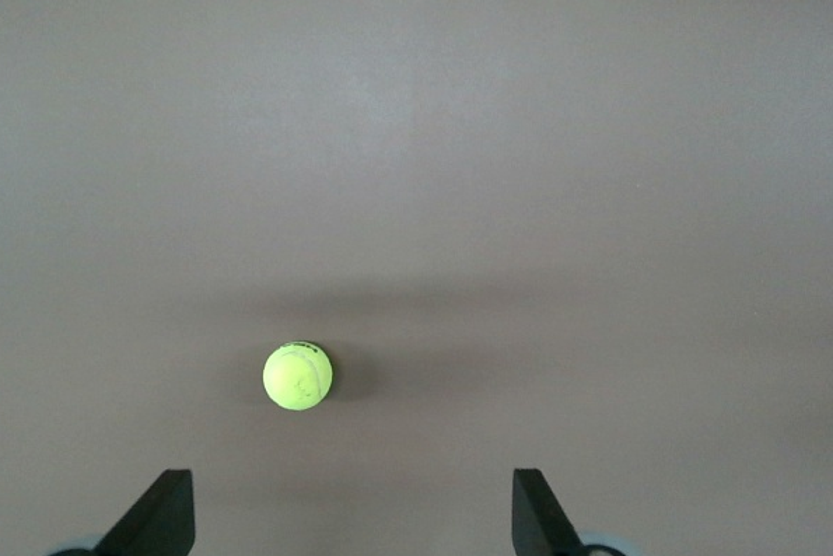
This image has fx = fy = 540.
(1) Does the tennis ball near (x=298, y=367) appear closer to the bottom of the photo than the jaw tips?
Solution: No.
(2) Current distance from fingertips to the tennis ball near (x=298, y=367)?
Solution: The tennis ball near (x=298, y=367) is 13.5 inches away.
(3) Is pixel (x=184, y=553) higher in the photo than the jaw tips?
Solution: No.
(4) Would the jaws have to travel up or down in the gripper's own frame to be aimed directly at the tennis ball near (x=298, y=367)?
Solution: It's down in the gripper's frame.
